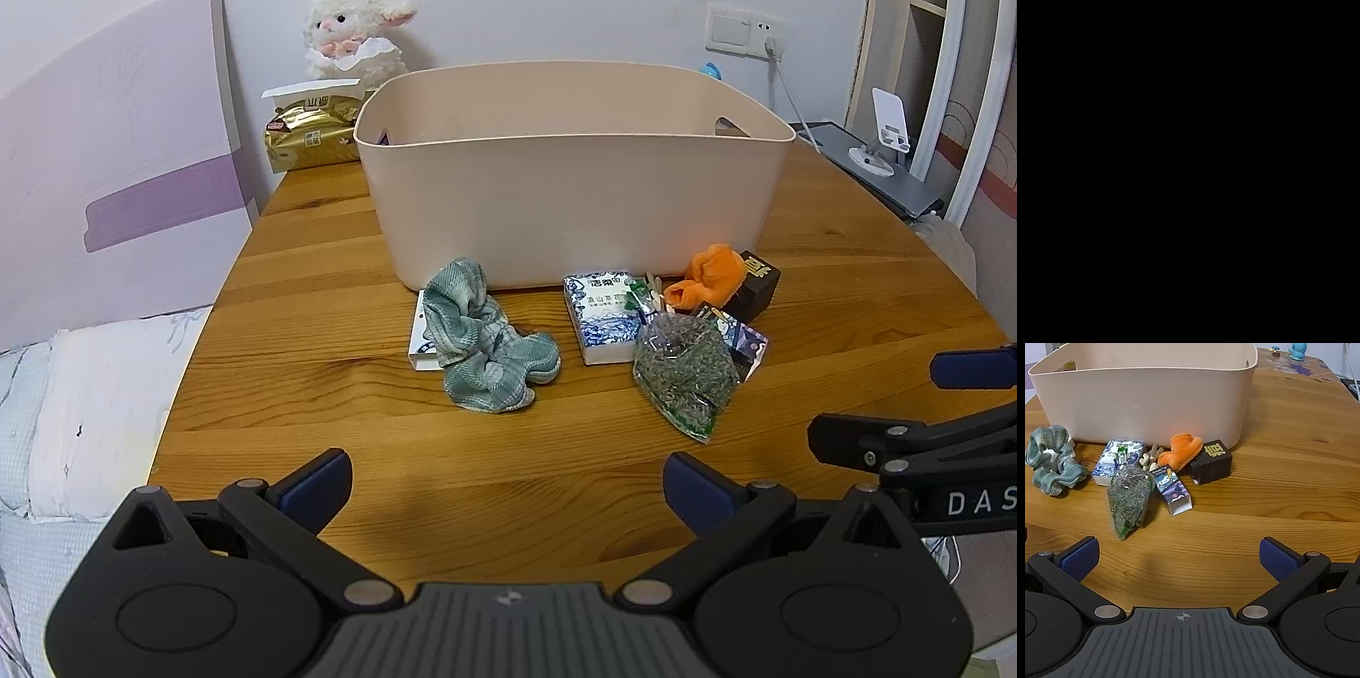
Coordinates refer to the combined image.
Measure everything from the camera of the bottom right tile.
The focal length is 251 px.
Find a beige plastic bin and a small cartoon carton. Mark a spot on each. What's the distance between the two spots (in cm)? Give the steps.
Beige plastic bin: pixel (1144, 393), depth ≈ 25.0 cm
Small cartoon carton: pixel (1173, 489), depth ≈ 24.8 cm
Gap across the image ≈ 10.5 cm
Depth gap = 25.0 - 24.8 = 0.2 cm
Total distance = sqrt(gap across the image^2 + depth gap^2) = sqrt(10.5^2 + 0.2^2) = 10.5 cm
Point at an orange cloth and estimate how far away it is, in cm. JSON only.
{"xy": [1183, 450], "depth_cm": 26.0}
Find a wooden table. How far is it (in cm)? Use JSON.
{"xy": [1302, 497], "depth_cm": 26.6}
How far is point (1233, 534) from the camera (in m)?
0.237
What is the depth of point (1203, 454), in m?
0.270
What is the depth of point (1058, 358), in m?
0.333
